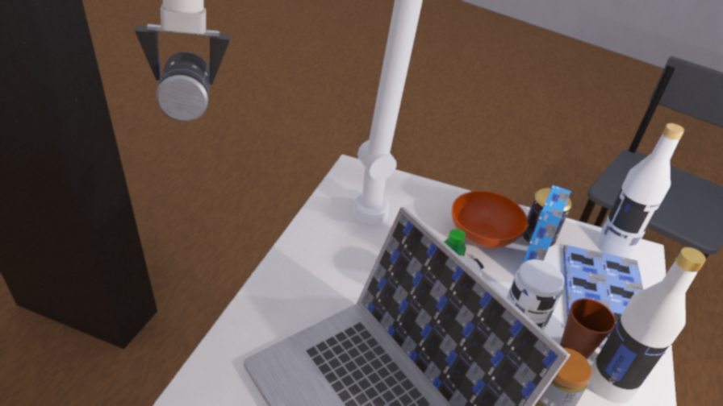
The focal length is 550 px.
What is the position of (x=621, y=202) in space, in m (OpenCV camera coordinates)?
(0.519, -0.001, 1.098)

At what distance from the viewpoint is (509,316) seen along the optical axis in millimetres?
762

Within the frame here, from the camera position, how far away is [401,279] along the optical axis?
0.913 m

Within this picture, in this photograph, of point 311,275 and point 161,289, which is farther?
point 161,289

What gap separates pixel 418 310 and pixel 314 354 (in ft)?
0.611

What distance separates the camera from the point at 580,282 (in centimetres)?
108.5

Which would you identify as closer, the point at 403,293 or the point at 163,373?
the point at 403,293

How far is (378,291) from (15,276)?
1.442 metres

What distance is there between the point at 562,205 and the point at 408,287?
331 millimetres

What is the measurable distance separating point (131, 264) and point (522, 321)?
4.468 feet

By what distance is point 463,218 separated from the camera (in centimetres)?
120.5

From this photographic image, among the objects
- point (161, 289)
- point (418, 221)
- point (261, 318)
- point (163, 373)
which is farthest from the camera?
point (161, 289)

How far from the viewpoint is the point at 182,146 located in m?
2.760

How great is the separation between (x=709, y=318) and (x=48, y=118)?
2342 mm

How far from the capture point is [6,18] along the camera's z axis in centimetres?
113.0

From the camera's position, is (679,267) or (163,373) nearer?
(679,267)

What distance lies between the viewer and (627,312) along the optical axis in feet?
2.676

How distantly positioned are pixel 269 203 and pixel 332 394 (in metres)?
1.684

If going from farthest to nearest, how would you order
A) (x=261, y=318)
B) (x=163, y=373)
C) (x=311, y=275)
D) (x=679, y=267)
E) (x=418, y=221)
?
1. (x=163, y=373)
2. (x=311, y=275)
3. (x=261, y=318)
4. (x=418, y=221)
5. (x=679, y=267)

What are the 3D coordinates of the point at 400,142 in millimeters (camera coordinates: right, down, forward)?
(209, -321, 2940)

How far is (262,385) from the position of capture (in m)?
0.855

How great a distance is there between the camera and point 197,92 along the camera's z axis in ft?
2.678

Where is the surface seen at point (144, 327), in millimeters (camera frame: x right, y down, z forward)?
(-749, 431, 1906)
